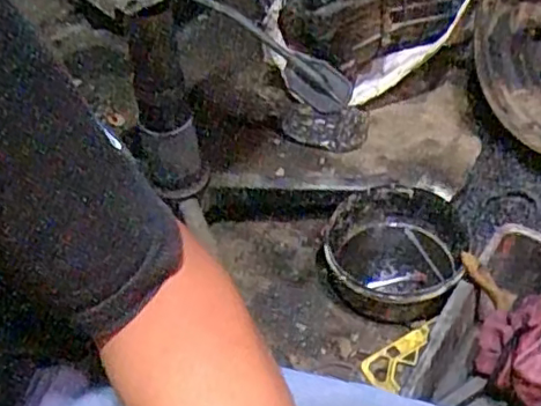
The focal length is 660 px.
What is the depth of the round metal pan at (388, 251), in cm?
92.1
